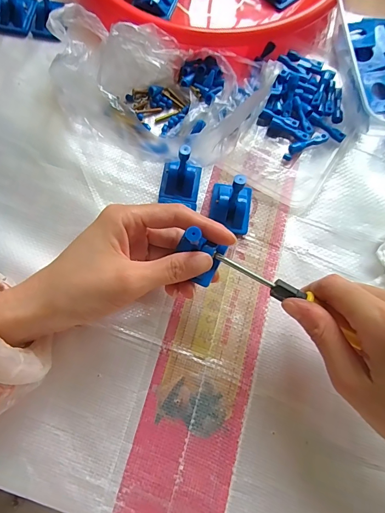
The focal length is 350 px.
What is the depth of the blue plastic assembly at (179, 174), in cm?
29.7
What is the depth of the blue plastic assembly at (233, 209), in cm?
29.0
